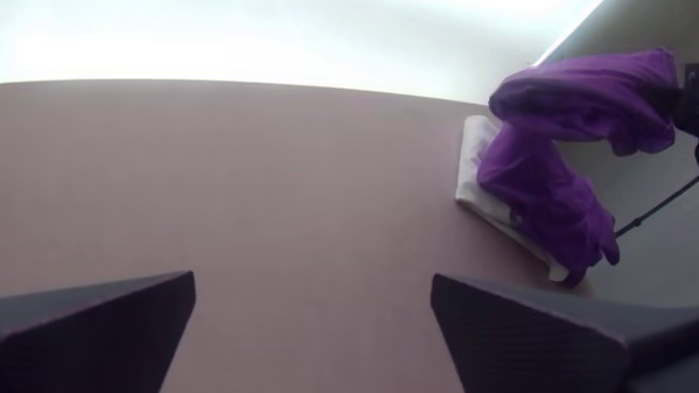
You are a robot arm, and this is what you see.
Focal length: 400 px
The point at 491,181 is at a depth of 23 inches.
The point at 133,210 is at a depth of 13 inches.
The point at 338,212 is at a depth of 18 inches.
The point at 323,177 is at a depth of 19 inches.
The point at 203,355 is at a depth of 12 inches.
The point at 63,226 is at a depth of 11 inches.
